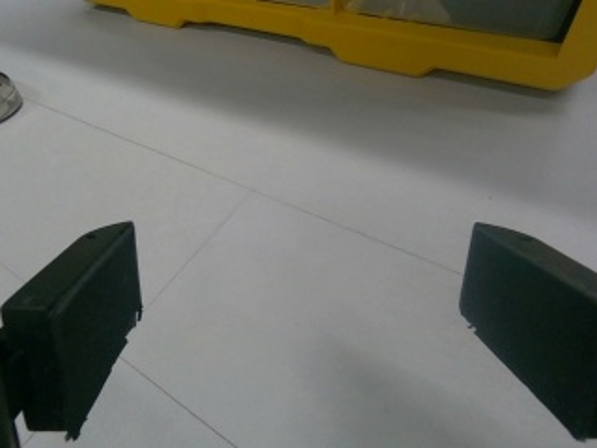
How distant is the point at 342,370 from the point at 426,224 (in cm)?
7.2

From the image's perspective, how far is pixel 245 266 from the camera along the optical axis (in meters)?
0.169

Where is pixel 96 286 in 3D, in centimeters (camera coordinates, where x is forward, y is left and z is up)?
(7.1, 3.7, -1.1)

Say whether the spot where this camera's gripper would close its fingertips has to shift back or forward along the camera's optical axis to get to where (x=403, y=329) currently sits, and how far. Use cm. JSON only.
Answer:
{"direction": "forward", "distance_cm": 3.6}

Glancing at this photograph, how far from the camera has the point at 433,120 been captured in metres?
0.217

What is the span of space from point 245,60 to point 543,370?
0.820 feet

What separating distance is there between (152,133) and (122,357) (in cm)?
13.5

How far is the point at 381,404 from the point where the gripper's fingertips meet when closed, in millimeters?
62

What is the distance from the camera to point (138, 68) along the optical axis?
0.919 ft

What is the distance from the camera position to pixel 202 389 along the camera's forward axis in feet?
0.451

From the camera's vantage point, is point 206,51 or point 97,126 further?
point 206,51

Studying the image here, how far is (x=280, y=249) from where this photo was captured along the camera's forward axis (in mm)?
173

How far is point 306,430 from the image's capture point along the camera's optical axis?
12.8cm

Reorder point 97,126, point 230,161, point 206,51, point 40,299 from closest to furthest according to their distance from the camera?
point 40,299 < point 230,161 < point 97,126 < point 206,51

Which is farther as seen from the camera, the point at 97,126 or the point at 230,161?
the point at 97,126

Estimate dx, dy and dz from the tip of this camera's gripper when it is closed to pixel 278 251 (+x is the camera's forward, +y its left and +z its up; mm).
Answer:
(60, 7, -5)

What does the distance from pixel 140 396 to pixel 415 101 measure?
19.6 cm

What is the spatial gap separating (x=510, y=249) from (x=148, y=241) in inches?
5.77

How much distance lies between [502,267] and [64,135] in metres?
0.247

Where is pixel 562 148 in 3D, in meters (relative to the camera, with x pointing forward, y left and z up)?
(0.199, -0.122, 0.035)

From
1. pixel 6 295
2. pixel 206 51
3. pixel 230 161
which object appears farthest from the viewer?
pixel 206 51

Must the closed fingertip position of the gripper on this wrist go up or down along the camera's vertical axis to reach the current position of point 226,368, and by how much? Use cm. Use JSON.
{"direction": "down", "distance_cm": 4.5}

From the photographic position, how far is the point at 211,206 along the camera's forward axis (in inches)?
7.54

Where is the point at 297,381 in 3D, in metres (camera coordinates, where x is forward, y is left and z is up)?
(0.138, 0.001, -0.054)

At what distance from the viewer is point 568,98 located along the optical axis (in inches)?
8.65

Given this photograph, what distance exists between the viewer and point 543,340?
0.079 metres

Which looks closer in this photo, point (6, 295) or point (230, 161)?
point (6, 295)
